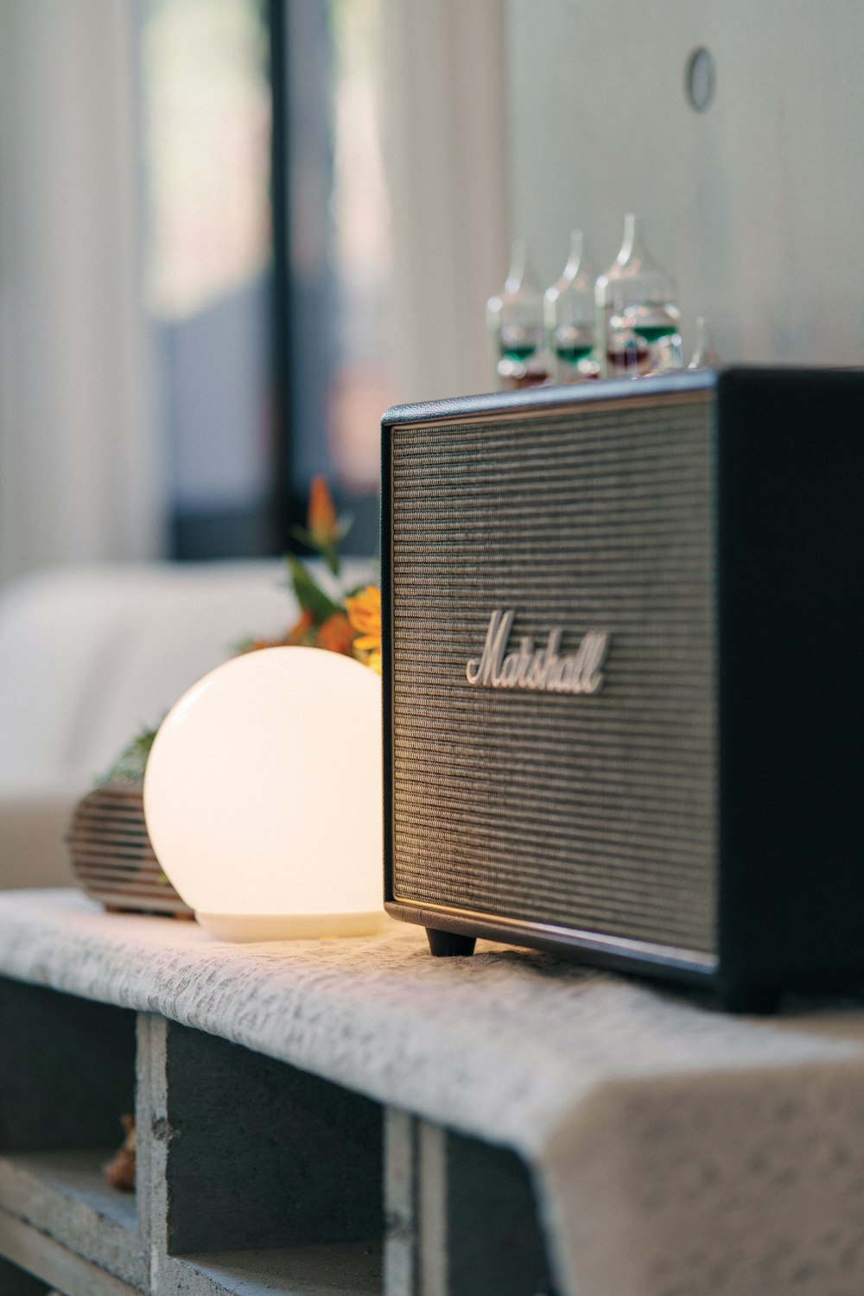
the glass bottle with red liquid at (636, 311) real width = 0.05 meters
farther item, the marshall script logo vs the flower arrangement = the flower arrangement
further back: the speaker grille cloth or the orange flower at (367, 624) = the orange flower
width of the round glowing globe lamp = 0.17 meters
